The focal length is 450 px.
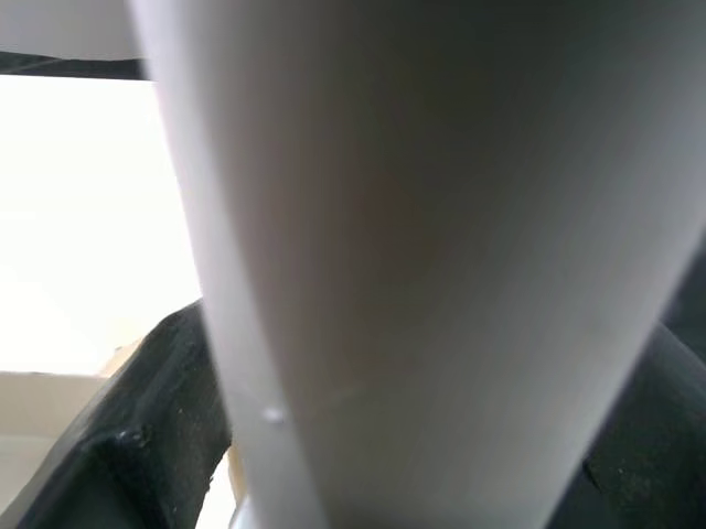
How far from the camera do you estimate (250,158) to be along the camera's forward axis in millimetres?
65

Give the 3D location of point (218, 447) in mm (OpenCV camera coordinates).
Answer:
(-22, 31, 72)

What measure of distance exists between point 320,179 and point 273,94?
0.045 ft

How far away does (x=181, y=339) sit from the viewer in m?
0.066

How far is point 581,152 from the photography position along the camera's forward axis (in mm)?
56

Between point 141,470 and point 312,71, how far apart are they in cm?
5.5

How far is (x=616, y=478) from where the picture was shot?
0.068 meters

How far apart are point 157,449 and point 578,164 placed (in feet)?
0.215

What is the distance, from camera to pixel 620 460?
6.7cm

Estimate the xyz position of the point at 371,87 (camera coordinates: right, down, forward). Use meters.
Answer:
(0.002, -0.019, 0.051)

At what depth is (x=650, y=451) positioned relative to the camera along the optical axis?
0.062 m

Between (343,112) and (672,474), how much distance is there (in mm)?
64

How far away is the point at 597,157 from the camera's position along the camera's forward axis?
0.192 ft

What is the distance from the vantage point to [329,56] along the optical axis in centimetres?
5.2

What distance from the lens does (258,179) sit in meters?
0.064

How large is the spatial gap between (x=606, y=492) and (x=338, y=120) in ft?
0.230

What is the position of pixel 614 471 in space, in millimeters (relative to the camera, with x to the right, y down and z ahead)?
(40, 32, 68)
